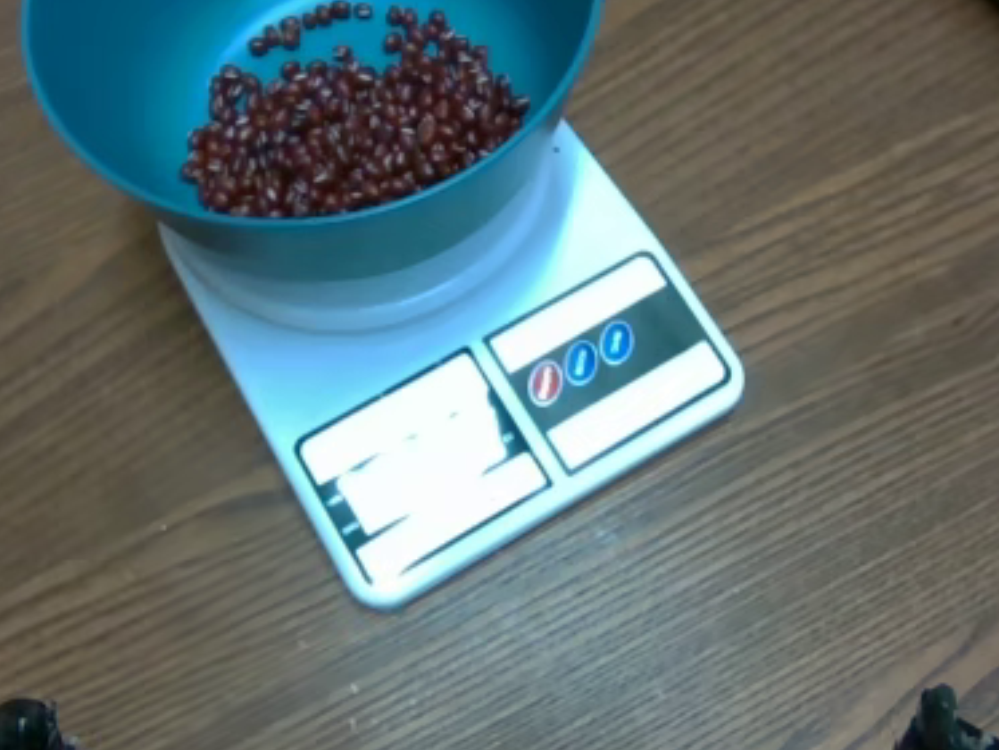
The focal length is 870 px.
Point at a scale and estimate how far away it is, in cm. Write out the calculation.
Location: (467, 384)
Edge pixels: (263, 427), (632, 209)
Apparent size = sqrt((632 - 263)^2 + (427 - 209)^2) = 429 px
Real size: about 15.1 cm
Depth = focal length * real size / apparent size = 870 * 15.1 / 429 = 30.6 cm
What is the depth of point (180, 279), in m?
0.334
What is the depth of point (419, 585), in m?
0.277
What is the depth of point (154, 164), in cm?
28.7
